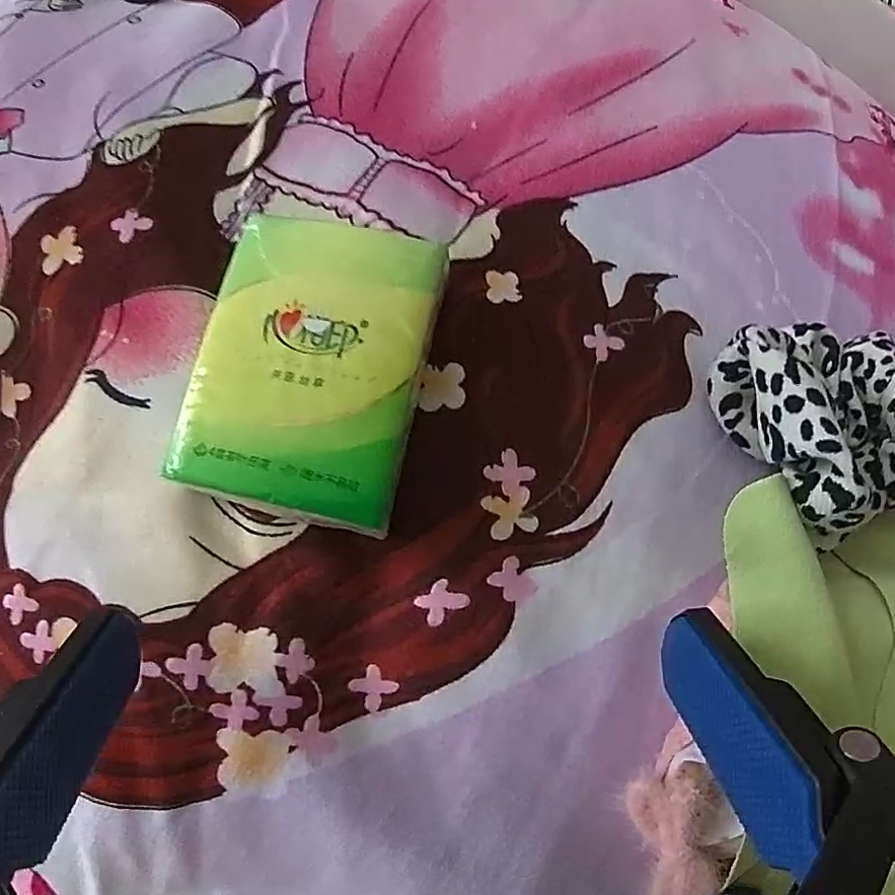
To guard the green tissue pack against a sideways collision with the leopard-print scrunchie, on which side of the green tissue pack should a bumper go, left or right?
right
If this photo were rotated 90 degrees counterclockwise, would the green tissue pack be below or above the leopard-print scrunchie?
below
